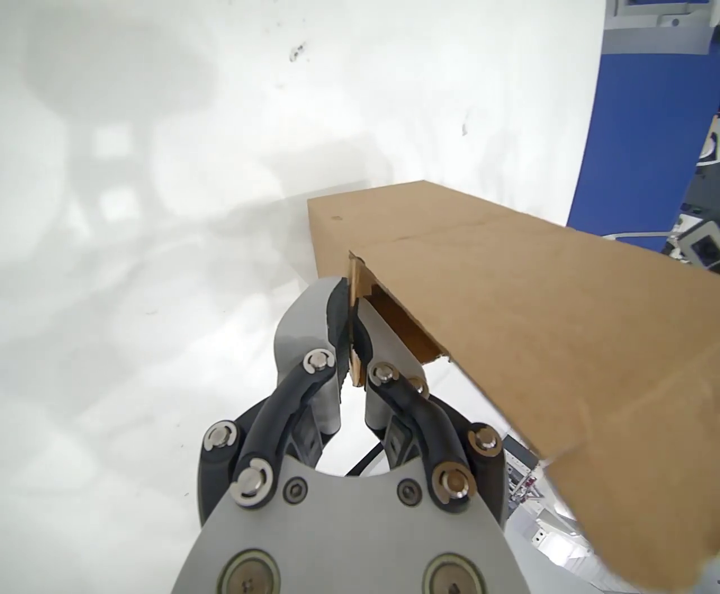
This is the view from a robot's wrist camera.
Seen from the camera, which is farther off, point <71, 443> or point <55, 242>? -> point <71, 443>
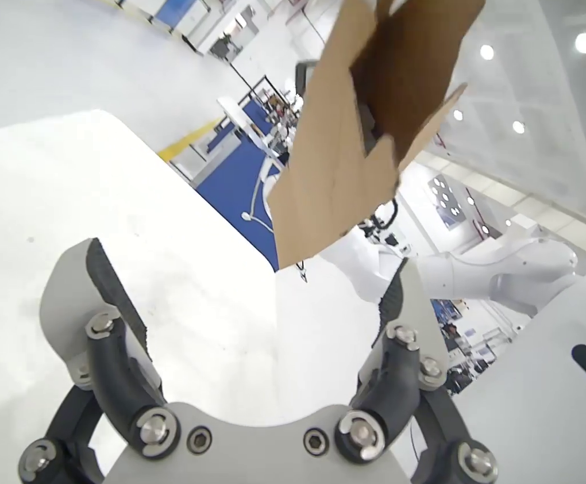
Seen from the camera, which is farther off, point <494, 215> or point <20, 74>? -> point <494, 215>
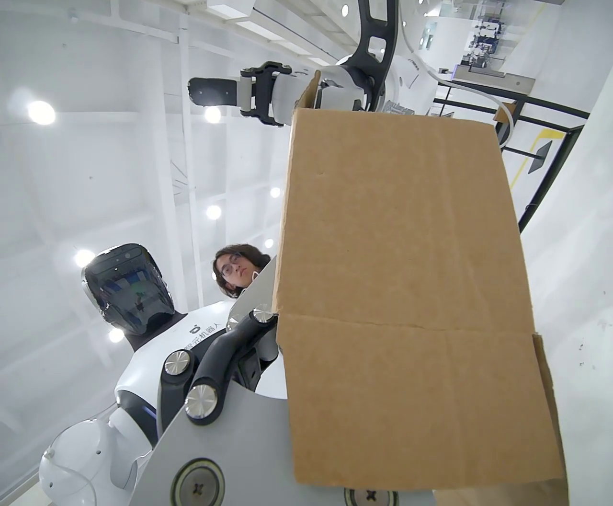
Seen from the camera, which is farther off, point <272, 48> or point <419, 123>? -> point <272, 48>
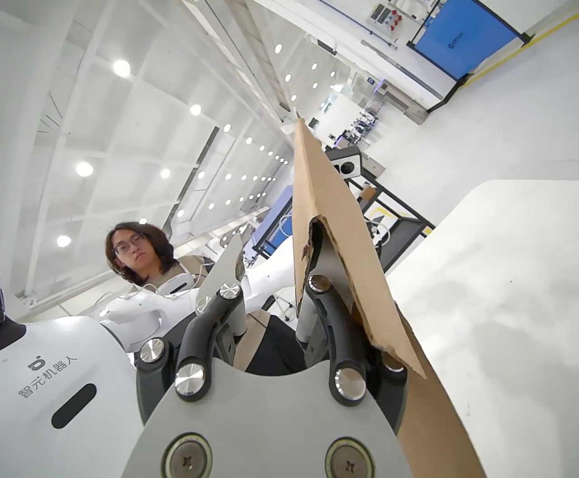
Seen from the camera, which is farther off, point <463, 51> or the desk seen at <506, 272>? -> point <463, 51>
